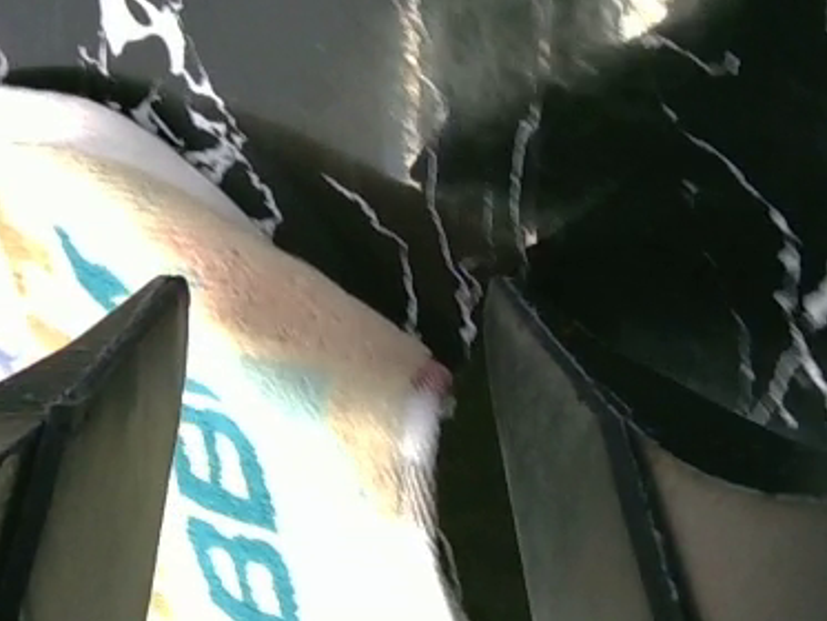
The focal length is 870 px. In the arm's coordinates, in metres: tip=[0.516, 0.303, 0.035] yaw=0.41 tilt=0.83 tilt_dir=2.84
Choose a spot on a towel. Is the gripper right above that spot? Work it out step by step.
Towel: at (34, 205)
Going straight down, the gripper lands at: (406, 254)
Offset right in the image: about -0.098 m
Offset up in the image: about -0.009 m, ignoring height (the point only appears above the landing spot because of the viewpoint)
Image right, in the arm's axes = (cos(yaw), sin(yaw)) = (cos(0.41), sin(0.41)) = (0.917, 0.399)
Image up, in the arm's axes = (-sin(yaw), cos(yaw)) = (-0.399, 0.917)
Move = offset right * image right + offset up * image up = -0.098 * (0.917, 0.399) + (-0.009) * (-0.399, 0.917) = (-0.086, -0.047) m
New position = tip + move = (0.516, 0.303) + (-0.086, -0.047) = (0.430, 0.256) m
Length of the move = sqrt((-0.086)^2 + (-0.047)^2) = 0.098 m
Lined up (within 0.02 m)? 0.098 >= 0.02, so no
